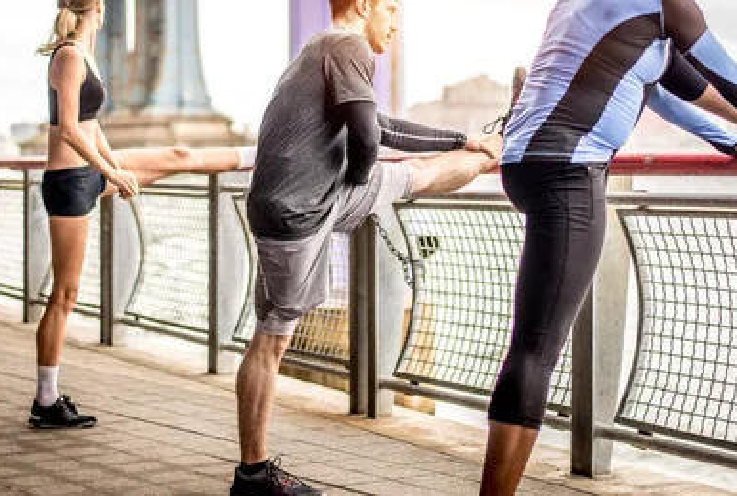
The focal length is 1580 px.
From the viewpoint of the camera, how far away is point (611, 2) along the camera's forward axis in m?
3.34

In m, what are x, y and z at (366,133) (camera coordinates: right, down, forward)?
(0.00, -0.29, 4.02)

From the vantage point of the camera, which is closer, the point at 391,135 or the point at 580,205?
the point at 580,205

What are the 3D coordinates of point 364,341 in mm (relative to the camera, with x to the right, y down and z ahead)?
(-14, 349, 5912)

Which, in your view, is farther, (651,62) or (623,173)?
(623,173)

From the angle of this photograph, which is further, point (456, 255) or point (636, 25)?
point (456, 255)

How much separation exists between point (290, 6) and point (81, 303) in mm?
2385

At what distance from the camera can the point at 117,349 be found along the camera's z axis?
8.01 meters

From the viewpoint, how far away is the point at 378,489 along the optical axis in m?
4.57

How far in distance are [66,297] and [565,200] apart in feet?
8.30

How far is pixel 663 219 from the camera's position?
4.72 meters

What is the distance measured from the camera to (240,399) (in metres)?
4.37

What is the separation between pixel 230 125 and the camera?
55687 mm

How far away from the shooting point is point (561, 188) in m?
3.42

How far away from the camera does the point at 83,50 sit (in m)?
5.28

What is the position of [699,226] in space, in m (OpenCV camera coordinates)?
(0.96, -0.06, 4.61)

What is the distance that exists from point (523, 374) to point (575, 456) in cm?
148

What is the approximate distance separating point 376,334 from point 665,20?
2732 millimetres

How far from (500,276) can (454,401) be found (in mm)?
460

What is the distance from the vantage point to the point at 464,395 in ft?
18.1

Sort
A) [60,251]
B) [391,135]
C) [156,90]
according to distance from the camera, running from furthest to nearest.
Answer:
[156,90], [60,251], [391,135]

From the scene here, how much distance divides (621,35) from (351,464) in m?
2.05

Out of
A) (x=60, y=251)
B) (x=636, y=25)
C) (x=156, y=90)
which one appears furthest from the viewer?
(x=156, y=90)
